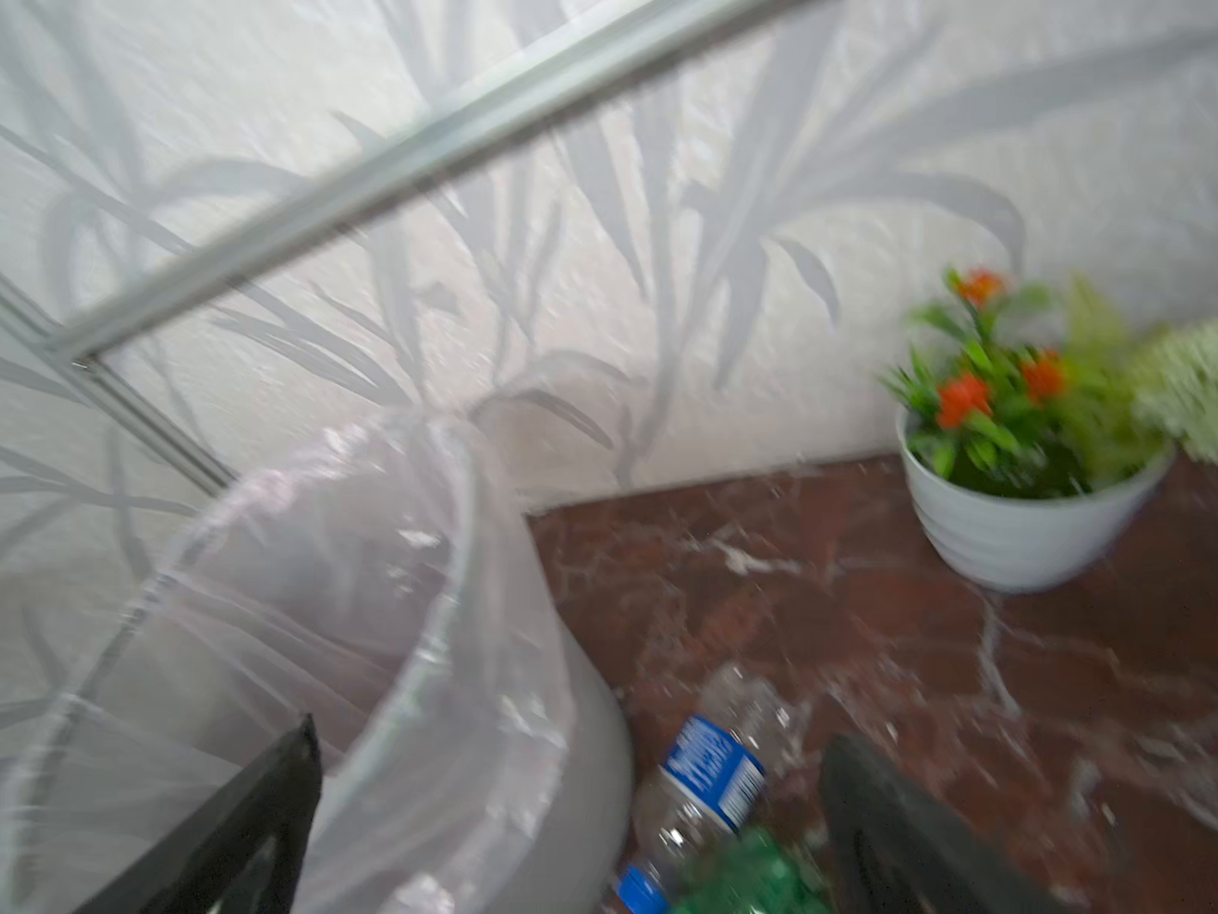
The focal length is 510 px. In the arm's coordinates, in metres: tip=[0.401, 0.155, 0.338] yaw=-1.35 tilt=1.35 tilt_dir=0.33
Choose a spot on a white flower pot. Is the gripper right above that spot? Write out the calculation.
White flower pot: pixel (1015, 544)
Where the gripper would land: below the picture
Offset right in the picture ≈ 0.195 m
Offset up in the picture ≈ 0.169 m
Picture right, in the arm's axes = (cos(yaw), sin(yaw)) = (cos(-1.35), sin(-1.35)) = (0.219, -0.976)
Picture up, in the arm's axes = (-sin(yaw), cos(yaw)) = (0.976, 0.219)
Move = offset right * picture right + offset up * picture up = 0.195 * (0.219, -0.976) + 0.169 * (0.976, 0.219) = (0.208, -0.153) m
Target = tip + move = (0.401, 0.155) + (0.208, -0.153) = (0.609, 0.002) m
Distance to move = sqrt(0.208^2 + (-0.153)^2) = 0.258 m
Lined up (within 0.02 m)? 0.258 >= 0.02, so no
